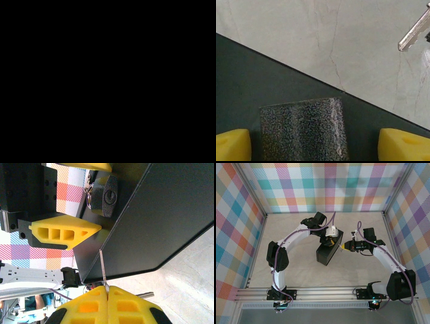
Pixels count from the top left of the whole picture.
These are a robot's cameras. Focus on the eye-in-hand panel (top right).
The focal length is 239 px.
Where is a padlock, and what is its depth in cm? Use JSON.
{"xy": [304, 142], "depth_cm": 7.9}
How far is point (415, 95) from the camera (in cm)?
27.0
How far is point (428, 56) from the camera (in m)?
0.284
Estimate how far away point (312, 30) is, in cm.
30.2
